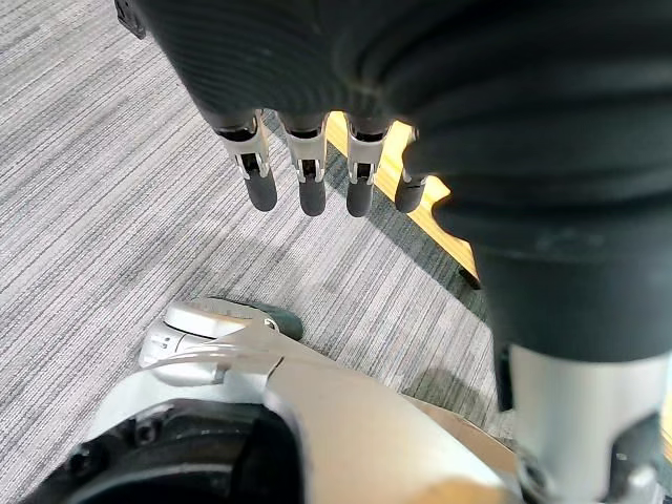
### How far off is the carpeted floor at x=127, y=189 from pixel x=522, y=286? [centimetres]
I'd say 61.8 cm.

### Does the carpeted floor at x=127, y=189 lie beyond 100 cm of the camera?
nope

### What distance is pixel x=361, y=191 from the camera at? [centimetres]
It's 17.2 cm away.

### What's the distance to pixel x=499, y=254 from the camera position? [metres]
Its depth is about 0.061 m.

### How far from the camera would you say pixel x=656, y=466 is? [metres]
Roughly 0.064 m from the viewpoint.

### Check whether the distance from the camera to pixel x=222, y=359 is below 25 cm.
yep

